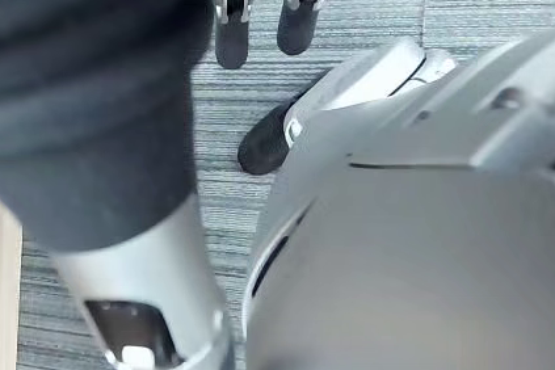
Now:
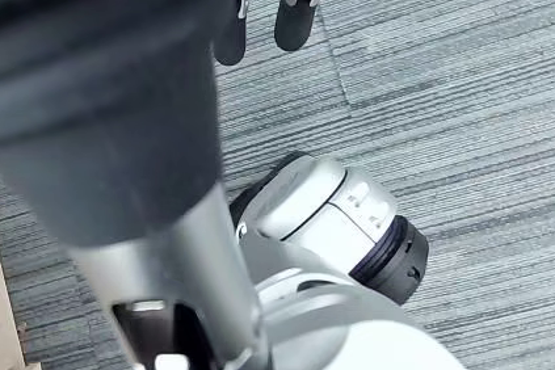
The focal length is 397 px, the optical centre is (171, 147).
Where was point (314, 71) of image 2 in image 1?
[397, 0]
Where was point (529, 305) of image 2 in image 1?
hidden
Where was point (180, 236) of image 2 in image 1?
on the gripper
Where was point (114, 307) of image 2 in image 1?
on the gripper
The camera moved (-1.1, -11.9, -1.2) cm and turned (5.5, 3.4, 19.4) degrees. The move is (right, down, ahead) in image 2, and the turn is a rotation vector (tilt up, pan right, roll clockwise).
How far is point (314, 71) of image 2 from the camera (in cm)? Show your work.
In image 1: (397, 0)
Lens distortion: small
Without the rotation = (397, 0) rotated by (-5.5, -3.4, -19.4) degrees = (309, -13)
Parallax in y = -13 − 71 = -84 px
Pixels from centre = -13 − 147 = -160 px
Depth = (focal length × move down − pixels from centre × move ahead) / parallax = (397 × (-11.9) − (-160) × (-1.2)) / (-84) = (-4724.3 − 192) / (-84) = -4916.3 / (-84) = 58.5 cm
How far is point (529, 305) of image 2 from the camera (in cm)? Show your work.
In image 1: hidden, so can't triangulate
Depth ≈ 52.5 cm
